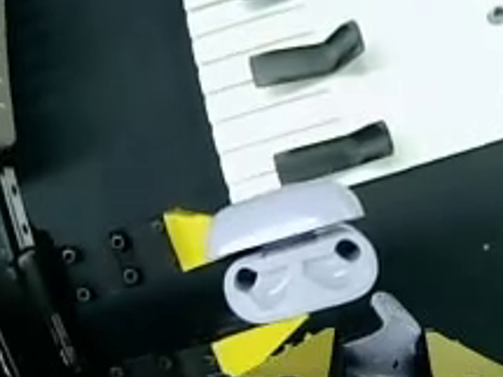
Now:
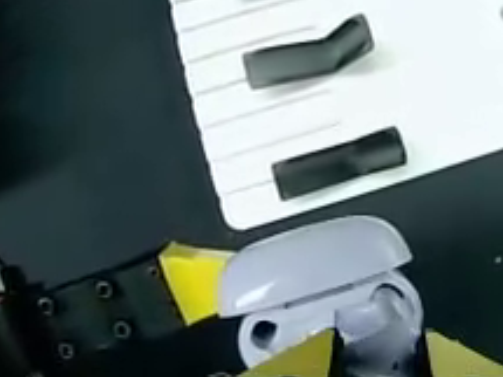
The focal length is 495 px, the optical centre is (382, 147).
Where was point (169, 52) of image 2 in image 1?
[184, 56]
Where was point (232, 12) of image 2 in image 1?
[240, 20]
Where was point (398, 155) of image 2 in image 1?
[386, 146]
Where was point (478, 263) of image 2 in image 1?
[466, 250]
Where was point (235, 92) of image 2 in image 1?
[242, 91]
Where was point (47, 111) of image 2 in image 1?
[74, 108]
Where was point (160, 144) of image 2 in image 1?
[176, 137]
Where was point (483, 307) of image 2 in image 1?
[471, 292]
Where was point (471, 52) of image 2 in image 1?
[459, 54]
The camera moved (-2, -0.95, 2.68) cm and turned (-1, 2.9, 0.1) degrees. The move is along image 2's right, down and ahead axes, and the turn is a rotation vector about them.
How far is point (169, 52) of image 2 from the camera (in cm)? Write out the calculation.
In image 1: (184, 56)
Lens distortion: too large to triangulate
Estimated depth ≈ 27.8 cm
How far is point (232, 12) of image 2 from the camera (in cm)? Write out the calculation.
In image 1: (240, 20)
Lens distortion: too large to triangulate
Estimated depth ≈ 27.6 cm
